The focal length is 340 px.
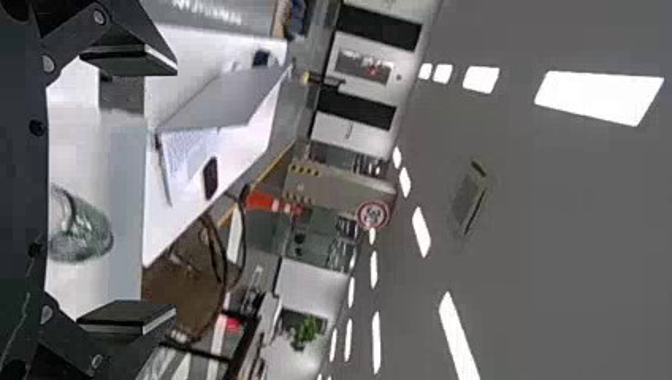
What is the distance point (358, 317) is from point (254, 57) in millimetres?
7605

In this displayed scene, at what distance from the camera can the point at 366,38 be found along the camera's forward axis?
9537 mm

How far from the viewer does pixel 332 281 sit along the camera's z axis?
422.17 inches

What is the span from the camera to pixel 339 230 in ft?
36.005

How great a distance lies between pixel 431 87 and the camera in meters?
7.515

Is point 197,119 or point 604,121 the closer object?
point 197,119

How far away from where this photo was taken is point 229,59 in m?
1.103

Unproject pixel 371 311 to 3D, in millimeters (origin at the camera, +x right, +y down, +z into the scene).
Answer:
(729, 2543, 7095)

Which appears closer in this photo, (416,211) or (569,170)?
(569,170)

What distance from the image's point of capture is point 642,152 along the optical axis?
189.0 cm

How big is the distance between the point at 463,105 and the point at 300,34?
2602 millimetres

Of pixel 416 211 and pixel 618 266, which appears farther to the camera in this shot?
pixel 416 211

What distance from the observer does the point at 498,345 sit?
8.809 ft

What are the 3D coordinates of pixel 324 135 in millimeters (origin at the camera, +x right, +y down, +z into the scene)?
(-374, -1623, 10439)

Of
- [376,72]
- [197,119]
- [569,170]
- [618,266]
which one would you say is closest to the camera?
[197,119]

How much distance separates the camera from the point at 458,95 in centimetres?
552.7

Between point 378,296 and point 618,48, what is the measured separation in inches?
227.16

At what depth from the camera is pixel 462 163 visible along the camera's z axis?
14.844 ft

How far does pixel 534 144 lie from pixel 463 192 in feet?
4.293

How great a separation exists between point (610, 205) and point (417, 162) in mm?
4958

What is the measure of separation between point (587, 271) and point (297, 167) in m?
6.488

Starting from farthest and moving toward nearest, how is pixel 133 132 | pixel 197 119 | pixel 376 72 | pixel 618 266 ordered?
pixel 376 72, pixel 618 266, pixel 197 119, pixel 133 132

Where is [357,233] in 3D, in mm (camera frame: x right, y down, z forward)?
(671, 1442, 11026)
